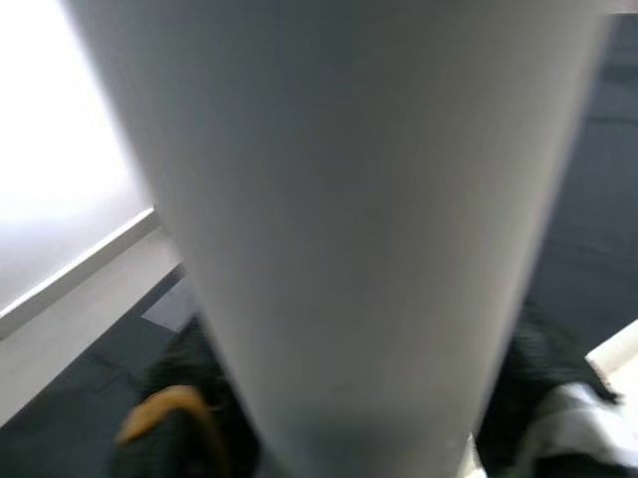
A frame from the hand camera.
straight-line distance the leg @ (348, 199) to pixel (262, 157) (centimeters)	1.0
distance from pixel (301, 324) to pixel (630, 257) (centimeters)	25.9
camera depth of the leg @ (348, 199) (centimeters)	4.5
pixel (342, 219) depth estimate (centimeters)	4.6
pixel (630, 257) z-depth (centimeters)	23.7
